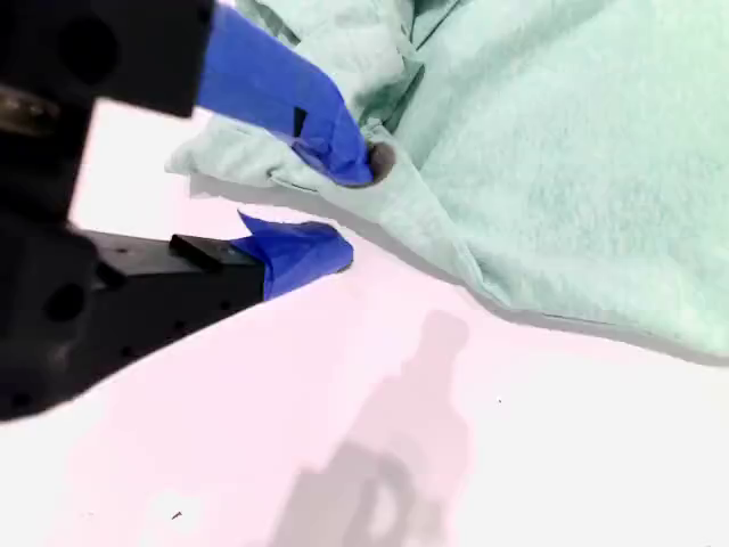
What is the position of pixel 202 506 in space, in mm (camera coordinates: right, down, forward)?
(-65, 92, 173)

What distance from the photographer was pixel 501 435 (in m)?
0.128

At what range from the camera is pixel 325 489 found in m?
0.150

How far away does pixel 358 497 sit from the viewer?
14.3cm

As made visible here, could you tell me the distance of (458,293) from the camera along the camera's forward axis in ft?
0.491

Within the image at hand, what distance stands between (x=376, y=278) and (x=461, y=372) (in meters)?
0.047

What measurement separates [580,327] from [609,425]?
2.6 cm

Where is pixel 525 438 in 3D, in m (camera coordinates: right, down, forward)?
(0.034, 0.048, 0.125)

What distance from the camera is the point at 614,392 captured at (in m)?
0.119

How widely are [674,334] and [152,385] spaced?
0.194 m

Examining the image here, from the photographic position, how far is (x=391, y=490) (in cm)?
13.8

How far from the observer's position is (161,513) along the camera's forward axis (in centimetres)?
18.2

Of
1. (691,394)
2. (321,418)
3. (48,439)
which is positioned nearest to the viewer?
(691,394)

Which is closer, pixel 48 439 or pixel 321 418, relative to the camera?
pixel 321 418

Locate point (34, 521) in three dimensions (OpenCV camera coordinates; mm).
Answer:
(-154, 123, 219)

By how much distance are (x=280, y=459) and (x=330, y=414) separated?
0.081 feet

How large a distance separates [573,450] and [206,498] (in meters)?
0.127

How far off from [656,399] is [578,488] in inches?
1.13

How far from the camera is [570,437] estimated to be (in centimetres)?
12.0

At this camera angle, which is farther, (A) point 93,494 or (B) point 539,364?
(A) point 93,494

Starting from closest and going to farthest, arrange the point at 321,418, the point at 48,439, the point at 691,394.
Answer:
the point at 691,394
the point at 321,418
the point at 48,439

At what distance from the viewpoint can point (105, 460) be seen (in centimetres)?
20.8

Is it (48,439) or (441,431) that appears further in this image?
(48,439)
